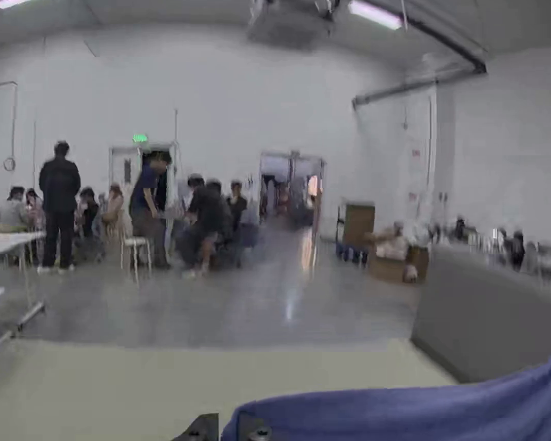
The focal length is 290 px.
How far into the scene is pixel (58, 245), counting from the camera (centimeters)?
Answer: It's roughly 324.1cm from the lens.
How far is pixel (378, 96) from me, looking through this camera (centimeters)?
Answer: About 645.6cm.
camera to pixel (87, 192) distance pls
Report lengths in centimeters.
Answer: Looks like 369.8cm.
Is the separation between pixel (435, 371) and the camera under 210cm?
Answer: yes
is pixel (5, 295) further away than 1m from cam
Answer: yes
